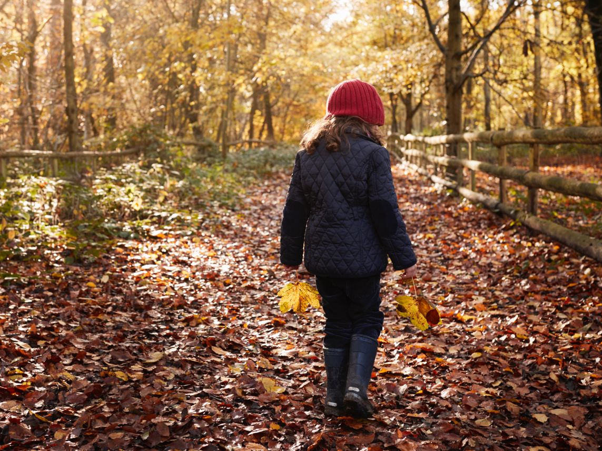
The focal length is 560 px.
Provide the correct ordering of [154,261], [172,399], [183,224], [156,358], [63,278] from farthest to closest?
[183,224]
[154,261]
[63,278]
[156,358]
[172,399]

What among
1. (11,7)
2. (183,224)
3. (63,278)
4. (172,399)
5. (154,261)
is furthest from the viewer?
(11,7)

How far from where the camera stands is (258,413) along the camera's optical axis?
3.46 m

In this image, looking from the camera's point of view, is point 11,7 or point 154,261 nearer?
point 154,261

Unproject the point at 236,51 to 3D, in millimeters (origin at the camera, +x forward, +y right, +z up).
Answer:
(21555, -2482, 6656)

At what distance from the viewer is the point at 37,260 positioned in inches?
244

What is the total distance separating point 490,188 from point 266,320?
7856 mm

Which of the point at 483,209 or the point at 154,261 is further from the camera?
the point at 483,209

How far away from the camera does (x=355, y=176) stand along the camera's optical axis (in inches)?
126

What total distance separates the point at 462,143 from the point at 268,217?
17.2 feet

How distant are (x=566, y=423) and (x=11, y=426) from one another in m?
3.08

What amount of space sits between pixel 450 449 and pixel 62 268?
4651 millimetres

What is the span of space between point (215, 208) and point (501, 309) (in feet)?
21.2

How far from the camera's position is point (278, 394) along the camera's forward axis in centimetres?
370

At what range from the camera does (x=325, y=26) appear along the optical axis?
1077 inches

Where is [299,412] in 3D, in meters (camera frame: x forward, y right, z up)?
(3.46, -0.01, -1.15)

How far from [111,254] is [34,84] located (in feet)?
35.9

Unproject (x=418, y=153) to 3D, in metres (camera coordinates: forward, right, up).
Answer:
(15.89, 3.33, 2.04)

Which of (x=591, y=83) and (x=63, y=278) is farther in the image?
(x=591, y=83)

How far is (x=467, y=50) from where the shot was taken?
39.4 feet

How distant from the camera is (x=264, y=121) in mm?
30525

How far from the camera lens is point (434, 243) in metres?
8.01

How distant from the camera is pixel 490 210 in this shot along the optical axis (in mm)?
8807
